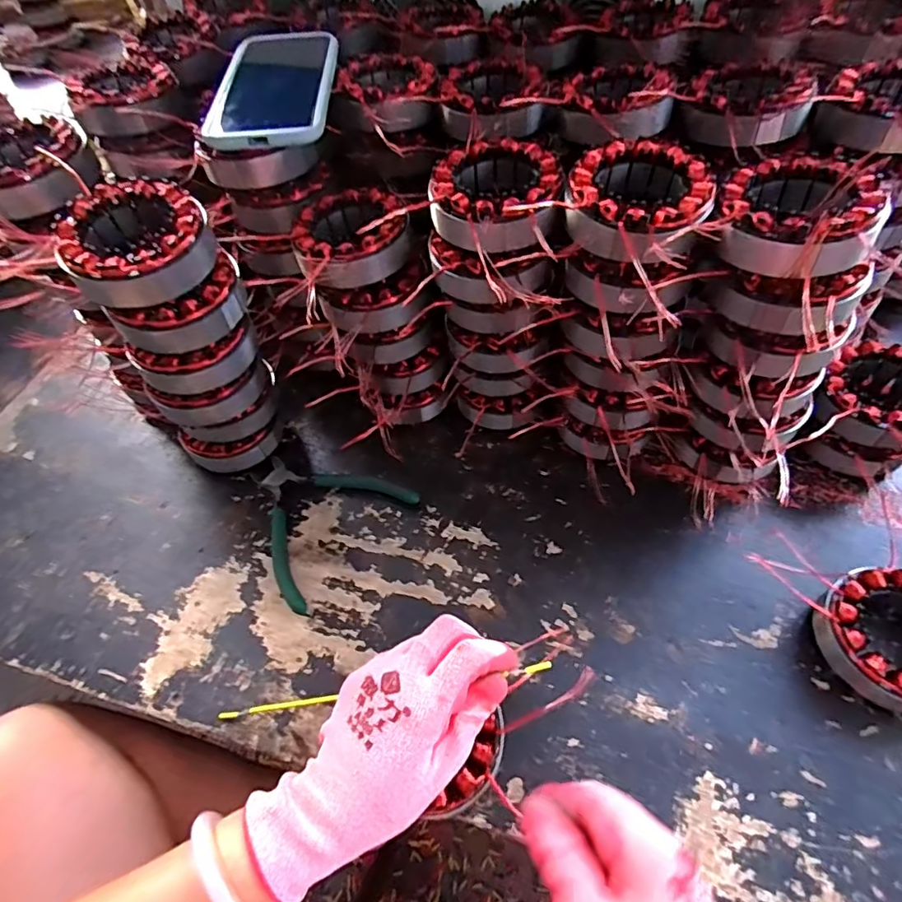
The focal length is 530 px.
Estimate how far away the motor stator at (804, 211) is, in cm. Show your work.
Edges: (716, 213), (890, 213)
Physical span ≈ 10.2 cm
Apparent span = 890 - 716 = 174 px
Depth = focal length × physical span / apparent span = 530 × 10.2 / 174 = 31.1 cm
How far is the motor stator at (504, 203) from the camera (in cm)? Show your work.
Edges: (427, 191), (562, 191)
Physical span ≈ 9.1 cm
Apparent span = 562 - 427 = 135 px
Depth = focal length × physical span / apparent span = 530 × 9.1 / 135 = 35.7 cm
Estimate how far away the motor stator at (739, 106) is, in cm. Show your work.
Edges: (677, 98), (816, 95)
Physical span ≈ 10.4 cm
Apparent span = √((816 - 677)² + (98 - 95)²) = 139 px
Depth = focal length × physical span / apparent span = 530 × 10.4 / 139 = 39.7 cm
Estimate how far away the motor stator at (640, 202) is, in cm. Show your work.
Edges: (565, 197), (715, 197)
Physical span ≈ 9.4 cm
Apparent span = 715 - 565 = 150 px
Depth = focal length × physical span / apparent span = 530 × 9.4 / 150 = 33.2 cm
